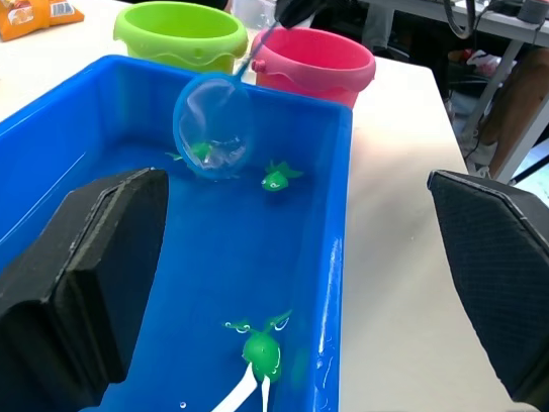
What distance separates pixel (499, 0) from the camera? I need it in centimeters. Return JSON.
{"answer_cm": 103.5}
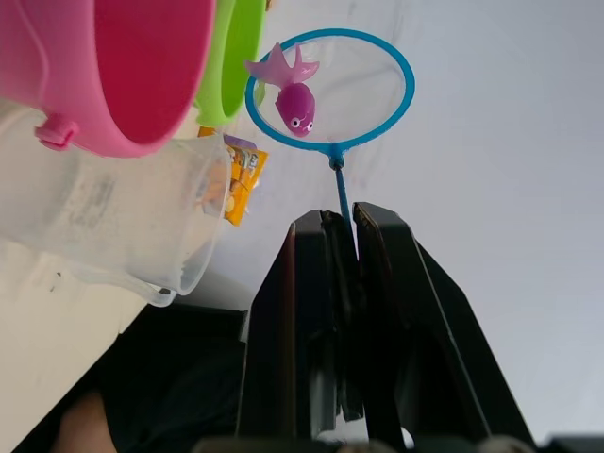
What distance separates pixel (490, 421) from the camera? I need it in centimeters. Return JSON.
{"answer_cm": 5.7}
